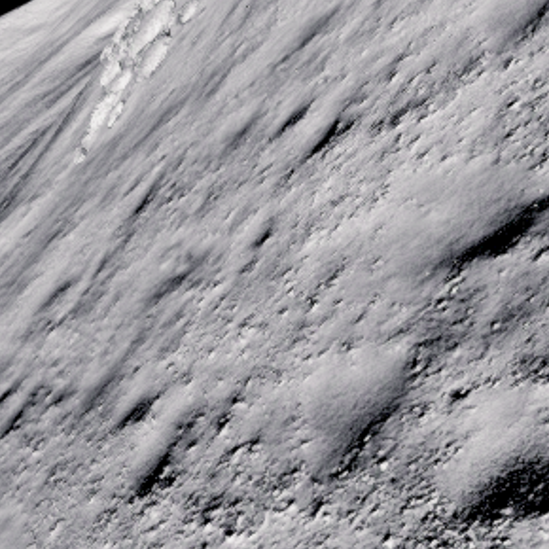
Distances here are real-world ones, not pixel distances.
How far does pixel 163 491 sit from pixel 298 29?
24.4 ft

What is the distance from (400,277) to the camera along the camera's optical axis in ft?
16.1

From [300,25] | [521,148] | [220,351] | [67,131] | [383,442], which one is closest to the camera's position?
[383,442]

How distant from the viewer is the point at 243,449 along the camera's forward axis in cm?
476

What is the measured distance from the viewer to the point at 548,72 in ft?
17.6

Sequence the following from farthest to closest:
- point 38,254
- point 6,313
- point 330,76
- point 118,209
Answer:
point 38,254 → point 6,313 → point 118,209 → point 330,76

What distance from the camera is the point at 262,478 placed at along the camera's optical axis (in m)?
4.42

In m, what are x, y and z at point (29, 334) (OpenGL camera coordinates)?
(-4.40, -1.09, -10.38)

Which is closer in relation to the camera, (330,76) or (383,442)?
(383,442)

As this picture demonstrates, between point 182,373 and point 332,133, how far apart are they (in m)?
3.15

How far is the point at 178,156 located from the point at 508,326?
24.2ft

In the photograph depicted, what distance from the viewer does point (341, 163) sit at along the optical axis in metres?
6.56

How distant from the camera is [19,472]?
7192 millimetres

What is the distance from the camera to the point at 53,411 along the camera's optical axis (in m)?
7.68

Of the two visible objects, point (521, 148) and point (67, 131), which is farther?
point (67, 131)

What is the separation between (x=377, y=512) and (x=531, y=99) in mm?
3526

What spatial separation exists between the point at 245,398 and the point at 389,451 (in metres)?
1.64

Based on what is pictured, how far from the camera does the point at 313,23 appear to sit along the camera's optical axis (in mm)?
9557

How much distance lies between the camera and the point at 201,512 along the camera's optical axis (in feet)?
15.1

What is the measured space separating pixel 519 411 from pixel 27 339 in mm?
8903

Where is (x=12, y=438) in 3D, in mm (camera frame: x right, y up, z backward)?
(-3743, -2336, -8045)

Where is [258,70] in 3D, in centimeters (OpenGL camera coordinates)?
(-32, 308, -1000)

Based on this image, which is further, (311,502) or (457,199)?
(457,199)
